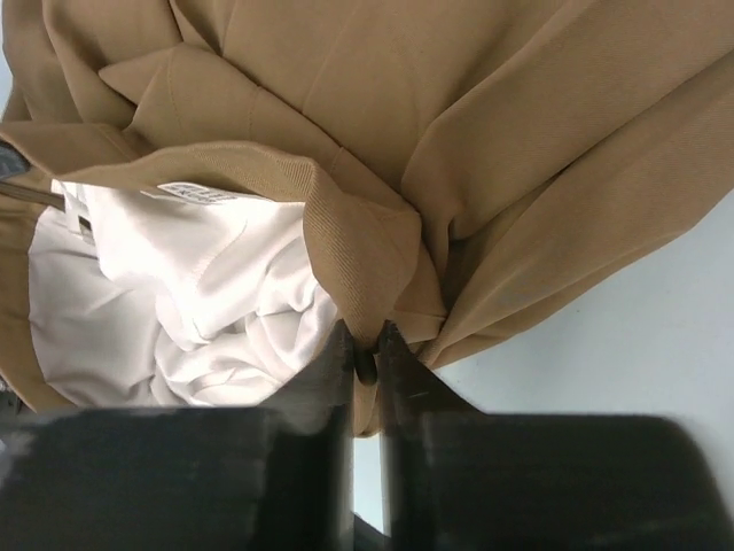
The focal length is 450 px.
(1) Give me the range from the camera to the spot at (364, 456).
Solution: 24.9 cm
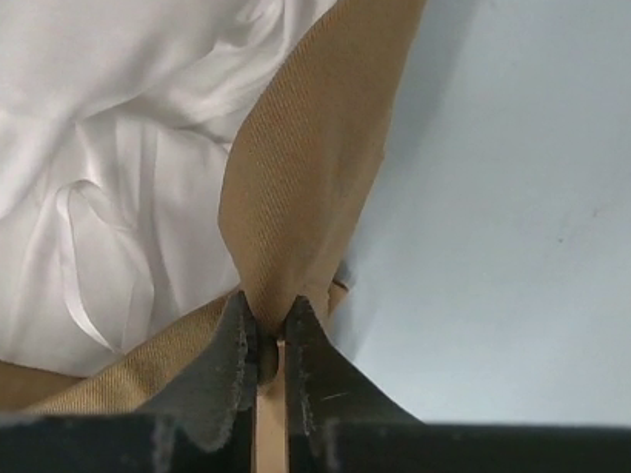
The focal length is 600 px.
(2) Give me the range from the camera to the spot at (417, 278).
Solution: 22.4 cm
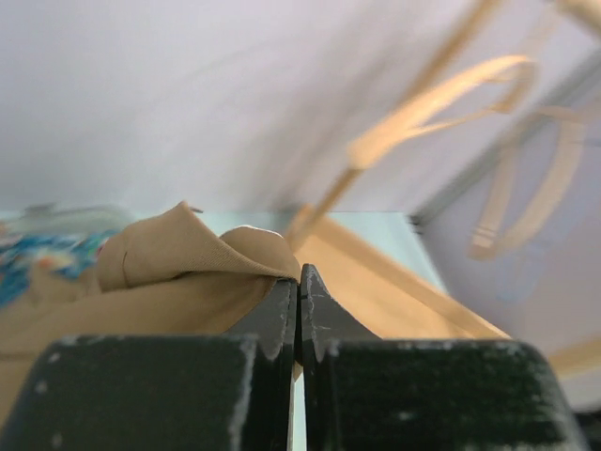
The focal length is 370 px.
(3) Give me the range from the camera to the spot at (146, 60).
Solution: 41.8 cm
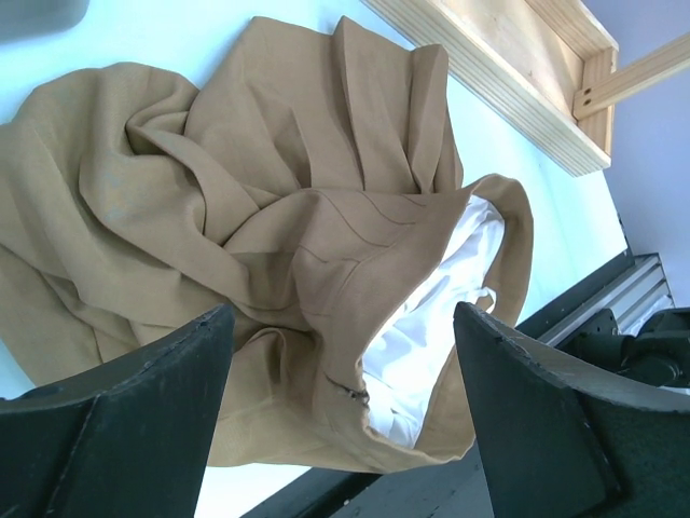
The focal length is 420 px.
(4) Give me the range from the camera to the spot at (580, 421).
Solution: 7.0 cm
